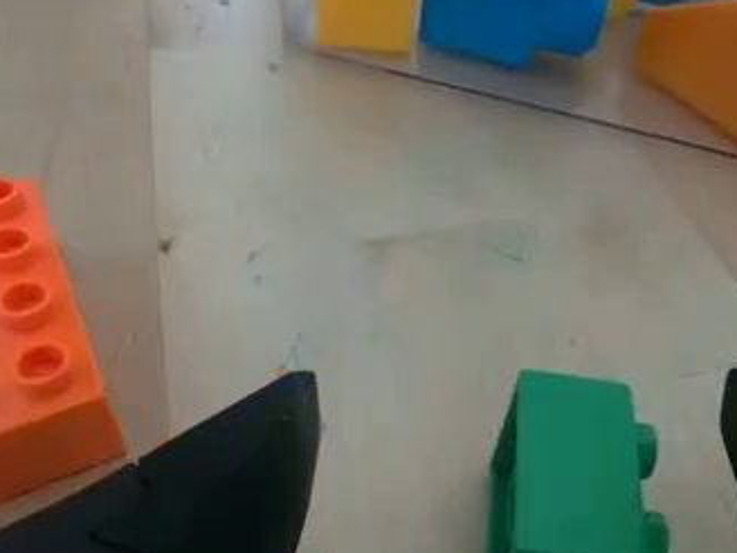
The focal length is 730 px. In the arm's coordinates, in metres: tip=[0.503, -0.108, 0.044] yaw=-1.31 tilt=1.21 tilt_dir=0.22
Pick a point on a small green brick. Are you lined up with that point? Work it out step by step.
Small green brick: pixel (574, 506)
Where the gripper would land if lowered vertically: (511, 425)
Offset right in the image ~ 0.008 m
Offset up in the image ~ -0.013 m
Image right, in the arm's axes = (cos(yaw), sin(yaw)) = (cos(-1.31), sin(-1.31)) = (0.258, -0.966)
Image up, in the arm's axes = (-sin(yaw), cos(yaw)) = (0.966, 0.258)
Move = offset right * image right + offset up * image up = 0.008 * (0.258, -0.966) + (-0.013) * (0.966, 0.258) = (-0.010, -0.011) m
Target = tip + move = (0.503, -0.108) + (-0.010, -0.011) = (0.493, -0.119) m
Distance to move = sqrt((-0.010)**2 + (-0.011)**2) = 0.015 m
Lined up (within 0.02 m)? 0.015 < 0.02, so yes
